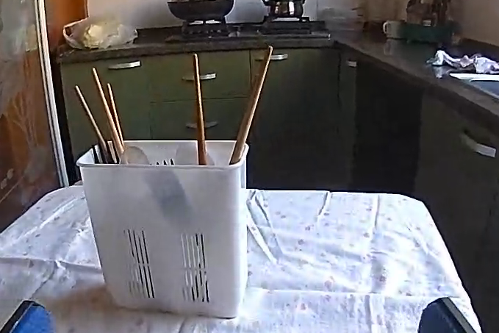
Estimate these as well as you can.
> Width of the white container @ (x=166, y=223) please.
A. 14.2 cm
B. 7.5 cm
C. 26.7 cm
A
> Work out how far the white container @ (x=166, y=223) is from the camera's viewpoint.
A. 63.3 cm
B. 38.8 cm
B
